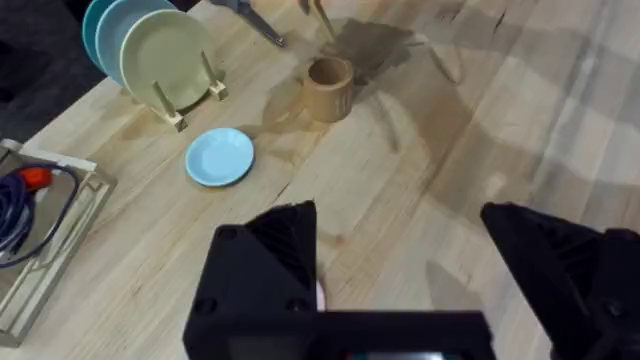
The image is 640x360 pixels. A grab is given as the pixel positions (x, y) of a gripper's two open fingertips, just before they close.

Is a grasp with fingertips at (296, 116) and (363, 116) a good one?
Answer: No

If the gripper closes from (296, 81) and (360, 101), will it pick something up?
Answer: Yes

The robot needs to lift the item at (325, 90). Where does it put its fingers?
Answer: [[296, 90], [361, 88]]

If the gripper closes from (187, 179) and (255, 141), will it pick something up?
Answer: Yes

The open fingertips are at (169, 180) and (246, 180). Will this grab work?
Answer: No

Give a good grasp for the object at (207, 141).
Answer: [[185, 176], [256, 143]]

